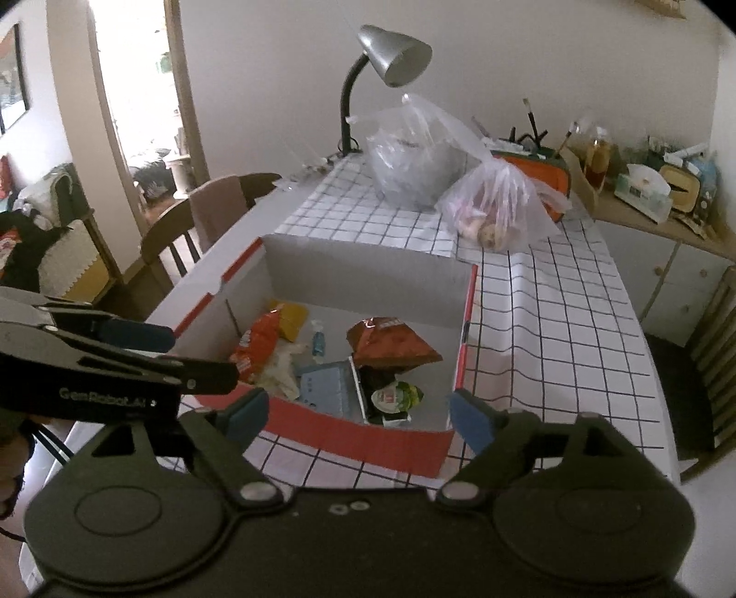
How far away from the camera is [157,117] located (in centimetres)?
230.4

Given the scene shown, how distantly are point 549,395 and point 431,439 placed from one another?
20.7cm

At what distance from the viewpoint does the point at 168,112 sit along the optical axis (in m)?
2.25

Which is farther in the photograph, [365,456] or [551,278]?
[551,278]

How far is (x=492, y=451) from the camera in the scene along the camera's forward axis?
0.07 metres

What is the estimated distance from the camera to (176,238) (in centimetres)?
76.0

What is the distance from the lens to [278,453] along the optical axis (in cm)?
32.2

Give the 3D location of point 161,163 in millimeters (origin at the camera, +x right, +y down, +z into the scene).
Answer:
(-1955, -1455, 2677)

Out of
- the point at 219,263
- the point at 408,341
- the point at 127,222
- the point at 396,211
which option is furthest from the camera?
the point at 127,222

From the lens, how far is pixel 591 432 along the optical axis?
72 mm

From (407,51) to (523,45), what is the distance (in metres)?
0.41

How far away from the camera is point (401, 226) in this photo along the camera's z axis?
63.2 centimetres

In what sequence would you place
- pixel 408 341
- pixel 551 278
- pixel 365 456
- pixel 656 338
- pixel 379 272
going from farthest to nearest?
pixel 656 338 > pixel 551 278 > pixel 379 272 > pixel 408 341 > pixel 365 456

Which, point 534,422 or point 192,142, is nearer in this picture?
point 534,422

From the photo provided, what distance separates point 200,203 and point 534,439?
0.89 m

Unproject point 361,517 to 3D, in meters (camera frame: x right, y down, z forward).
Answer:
(0.000, 0.035, 0.051)

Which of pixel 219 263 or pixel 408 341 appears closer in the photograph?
pixel 408 341

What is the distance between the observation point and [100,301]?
159.8 centimetres

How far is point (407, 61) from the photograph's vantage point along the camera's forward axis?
1.903 ft

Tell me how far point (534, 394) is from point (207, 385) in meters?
0.34

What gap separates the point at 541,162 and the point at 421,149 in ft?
0.77

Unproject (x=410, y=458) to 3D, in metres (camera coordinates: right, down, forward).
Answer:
(0.040, 0.121, 0.265)

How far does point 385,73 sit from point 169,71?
2.60 metres
